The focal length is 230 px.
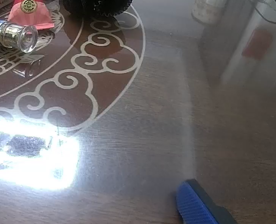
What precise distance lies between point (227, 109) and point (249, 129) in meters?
0.023

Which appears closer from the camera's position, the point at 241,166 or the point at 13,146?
the point at 13,146

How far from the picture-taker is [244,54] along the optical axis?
22.1 cm

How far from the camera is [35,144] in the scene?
0.119m

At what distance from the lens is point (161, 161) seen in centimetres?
13.0

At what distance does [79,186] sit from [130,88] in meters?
0.075

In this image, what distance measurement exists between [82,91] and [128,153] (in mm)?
52

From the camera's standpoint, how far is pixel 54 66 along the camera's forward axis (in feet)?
0.512

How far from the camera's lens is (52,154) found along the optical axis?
0.118m

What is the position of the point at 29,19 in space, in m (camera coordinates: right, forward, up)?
(-0.085, 0.166, 0.078)

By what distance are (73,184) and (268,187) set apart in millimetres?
126

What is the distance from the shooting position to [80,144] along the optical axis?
125 mm

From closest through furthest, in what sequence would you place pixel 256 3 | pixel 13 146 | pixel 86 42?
pixel 13 146 < pixel 86 42 < pixel 256 3

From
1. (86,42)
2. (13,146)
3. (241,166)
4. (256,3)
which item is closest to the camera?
(13,146)

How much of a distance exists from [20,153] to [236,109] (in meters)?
0.152

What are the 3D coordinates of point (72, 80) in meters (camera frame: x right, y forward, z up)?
(-0.044, 0.152, 0.021)

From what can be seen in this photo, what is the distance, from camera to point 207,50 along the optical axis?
0.678 feet

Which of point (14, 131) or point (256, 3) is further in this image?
point (256, 3)

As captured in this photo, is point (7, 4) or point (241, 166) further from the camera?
point (7, 4)

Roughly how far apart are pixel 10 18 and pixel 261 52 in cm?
25.7

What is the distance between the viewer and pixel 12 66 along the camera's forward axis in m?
0.149

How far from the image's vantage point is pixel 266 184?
0.136 metres

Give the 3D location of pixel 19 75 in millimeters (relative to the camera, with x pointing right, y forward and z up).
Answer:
(-81, 145, 26)
